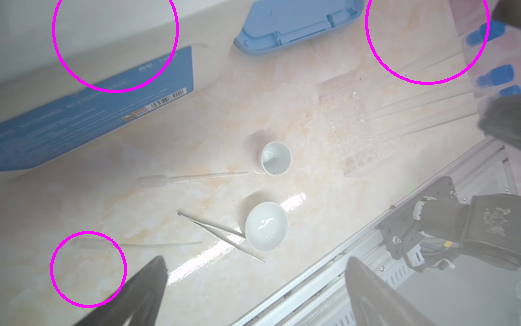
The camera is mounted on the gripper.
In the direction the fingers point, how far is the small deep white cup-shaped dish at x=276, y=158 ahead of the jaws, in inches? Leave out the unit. 7
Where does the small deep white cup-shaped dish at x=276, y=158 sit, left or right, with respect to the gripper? right
